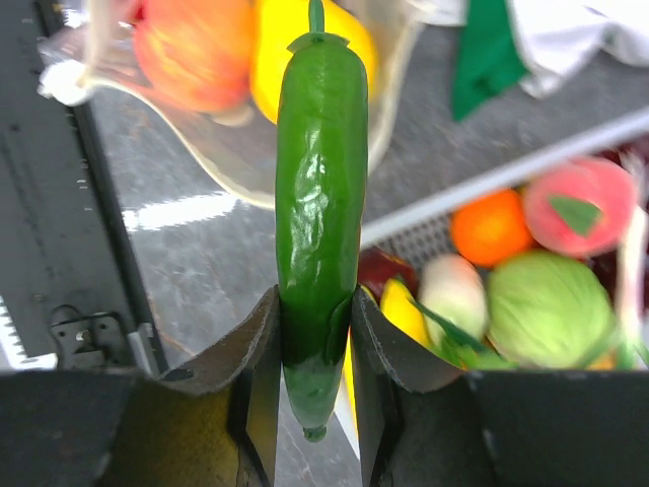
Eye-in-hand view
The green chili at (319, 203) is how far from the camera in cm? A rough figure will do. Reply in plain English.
Estimated at 12 centimeters.

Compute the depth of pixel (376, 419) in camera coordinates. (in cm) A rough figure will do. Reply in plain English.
Estimated at 7 centimeters.

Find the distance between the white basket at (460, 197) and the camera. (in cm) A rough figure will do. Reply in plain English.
30 centimeters or so.

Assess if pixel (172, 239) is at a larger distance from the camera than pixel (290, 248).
Yes.

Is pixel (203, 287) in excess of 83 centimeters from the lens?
No.

